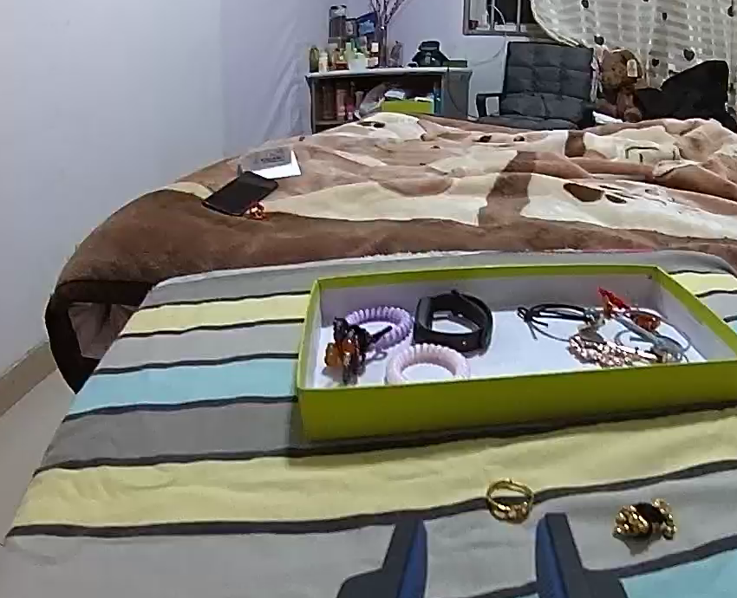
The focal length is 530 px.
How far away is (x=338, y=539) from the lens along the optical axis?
0.216 metres

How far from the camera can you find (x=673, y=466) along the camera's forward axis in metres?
0.231

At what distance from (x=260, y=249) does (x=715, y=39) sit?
2.536 meters

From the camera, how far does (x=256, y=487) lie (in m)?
0.250

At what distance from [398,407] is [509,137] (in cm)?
132.8

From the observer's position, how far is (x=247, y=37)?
208.9 centimetres

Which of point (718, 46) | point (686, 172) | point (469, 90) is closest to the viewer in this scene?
point (686, 172)

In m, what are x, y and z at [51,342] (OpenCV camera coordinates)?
(-0.599, 0.051, 0.872)

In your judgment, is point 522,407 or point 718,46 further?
point 718,46

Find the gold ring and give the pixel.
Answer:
(510,497)

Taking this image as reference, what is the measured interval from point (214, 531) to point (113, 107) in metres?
1.702

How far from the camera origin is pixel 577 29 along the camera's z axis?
229.4 cm

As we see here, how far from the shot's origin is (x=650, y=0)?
209.7cm

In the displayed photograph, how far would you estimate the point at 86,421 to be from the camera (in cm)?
31.0

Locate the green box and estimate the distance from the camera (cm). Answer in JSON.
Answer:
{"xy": [521, 396], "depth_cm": 26.8}

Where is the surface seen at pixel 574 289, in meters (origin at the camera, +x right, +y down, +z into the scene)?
(0.162, -0.010, 0.402)

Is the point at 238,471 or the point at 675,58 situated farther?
the point at 675,58

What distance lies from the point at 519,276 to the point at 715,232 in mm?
579

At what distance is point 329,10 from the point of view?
261.2 cm
